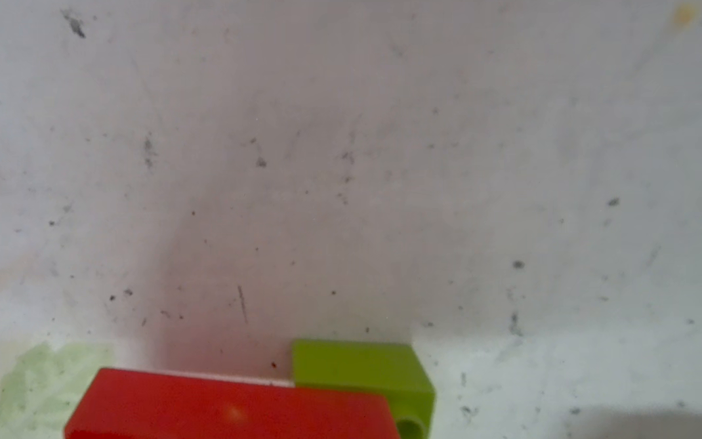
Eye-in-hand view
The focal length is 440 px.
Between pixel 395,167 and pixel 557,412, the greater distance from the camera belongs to pixel 557,412.
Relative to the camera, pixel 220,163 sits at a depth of 10.3 cm.
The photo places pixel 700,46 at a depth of 11.5 cm.
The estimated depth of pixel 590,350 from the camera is 13.1 cm.
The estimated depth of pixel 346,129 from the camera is 10.7 cm.
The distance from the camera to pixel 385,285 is 11.8 cm.
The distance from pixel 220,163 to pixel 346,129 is 3.0 cm.
